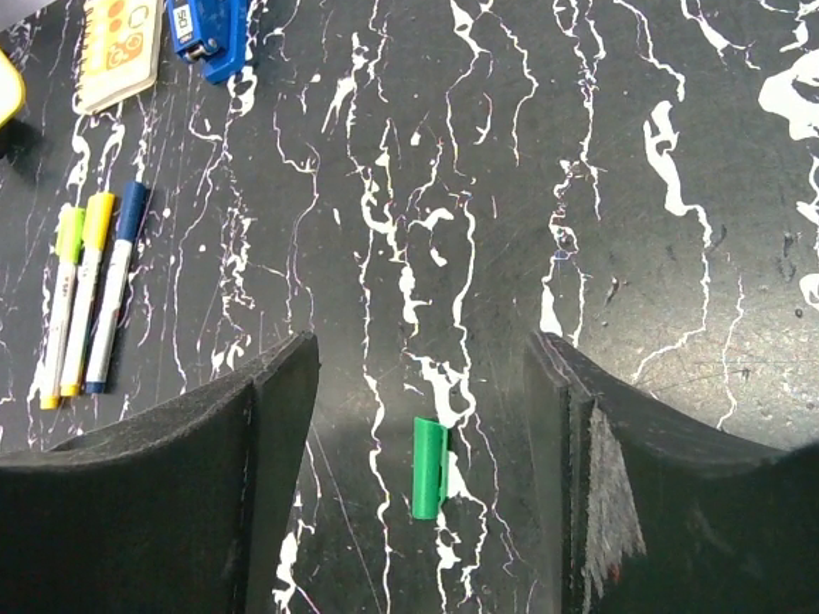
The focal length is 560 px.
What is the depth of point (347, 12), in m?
0.338
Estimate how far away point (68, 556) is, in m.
0.054
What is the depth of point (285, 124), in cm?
33.8
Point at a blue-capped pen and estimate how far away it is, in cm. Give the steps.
Position in the image: (135, 192)
Endpoints: (93, 393), (138, 182)
Size in the image = sqrt((138 - 93)^2 + (393 - 182)^2) = 216 px
True size ≈ 14.1 cm
Depth = focal length * true size / size in the image = 560 * 14.1 / 216 = 36.6 cm
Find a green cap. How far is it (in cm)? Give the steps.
Position in the image: (72, 216)
Endpoints: (66, 261), (74, 207)
Size in the image = sqrt((74 - 66)^2 + (261 - 207)^2) = 55 px
True size ≈ 4.0 cm
Depth = focal length * true size / size in the image = 560 * 4.0 / 55 = 40.7 cm
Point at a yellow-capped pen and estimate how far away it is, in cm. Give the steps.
Position in the image: (101, 203)
Endpoints: (65, 396), (102, 193)
Size in the image = sqrt((102 - 65)^2 + (396 - 193)^2) = 206 px
True size ≈ 14.1 cm
Depth = focal length * true size / size in the image = 560 * 14.1 / 206 = 38.3 cm
